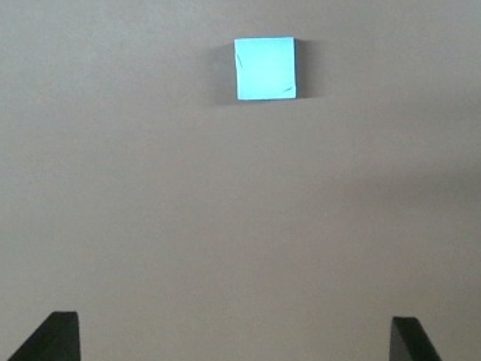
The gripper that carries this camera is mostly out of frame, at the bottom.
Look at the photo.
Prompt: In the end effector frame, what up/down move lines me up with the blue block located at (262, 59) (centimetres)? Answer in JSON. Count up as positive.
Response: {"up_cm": 11.8}

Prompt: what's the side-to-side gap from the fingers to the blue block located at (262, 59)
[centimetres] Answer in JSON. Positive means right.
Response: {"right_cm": 0.3}

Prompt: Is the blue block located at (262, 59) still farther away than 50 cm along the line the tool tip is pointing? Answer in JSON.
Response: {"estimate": false}

